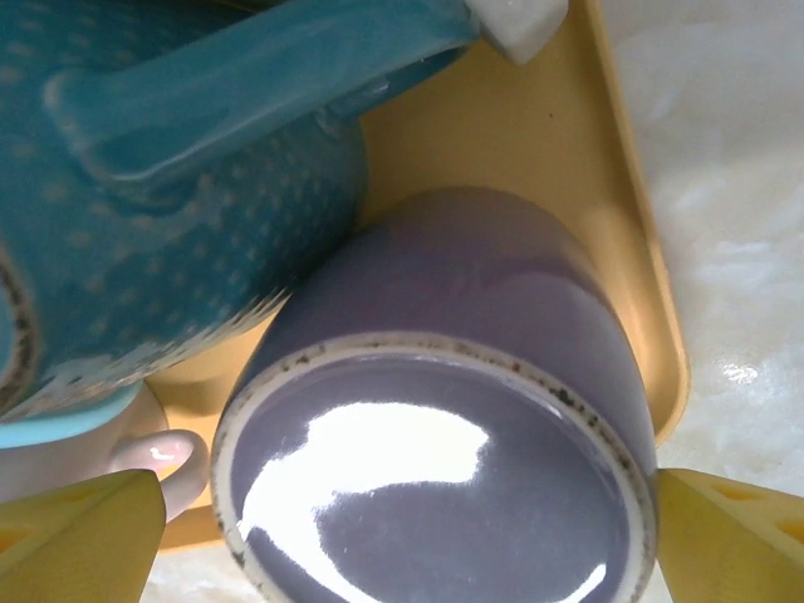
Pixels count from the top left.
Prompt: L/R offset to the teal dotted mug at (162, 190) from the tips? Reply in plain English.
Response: Looks like 34mm left.

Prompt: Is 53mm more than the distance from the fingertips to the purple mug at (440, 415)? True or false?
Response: True.

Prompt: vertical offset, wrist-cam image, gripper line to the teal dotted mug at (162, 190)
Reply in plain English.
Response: Roughly 57mm up.

